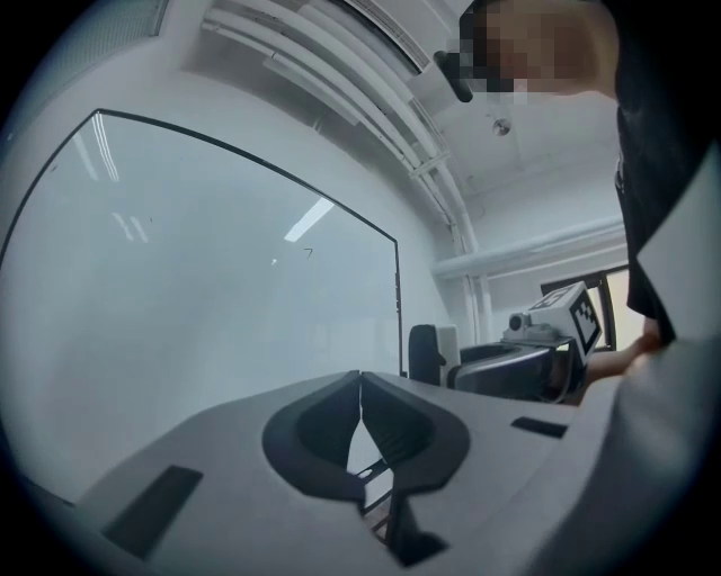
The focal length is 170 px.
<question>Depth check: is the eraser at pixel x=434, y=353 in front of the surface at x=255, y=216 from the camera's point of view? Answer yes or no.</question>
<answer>yes</answer>
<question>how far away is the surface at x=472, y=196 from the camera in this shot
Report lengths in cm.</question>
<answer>209.7 cm</answer>
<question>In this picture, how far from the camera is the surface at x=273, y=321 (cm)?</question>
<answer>34.8 cm</answer>
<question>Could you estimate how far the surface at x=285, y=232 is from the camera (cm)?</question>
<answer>40.9 cm</answer>
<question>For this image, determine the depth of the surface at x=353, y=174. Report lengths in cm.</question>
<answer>120.8 cm</answer>
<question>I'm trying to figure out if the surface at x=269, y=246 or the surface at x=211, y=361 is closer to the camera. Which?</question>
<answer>the surface at x=211, y=361</answer>
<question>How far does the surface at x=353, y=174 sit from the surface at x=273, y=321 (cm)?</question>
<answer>130.9 cm</answer>
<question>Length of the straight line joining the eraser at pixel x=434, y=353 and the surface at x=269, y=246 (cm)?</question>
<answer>40.2 cm</answer>
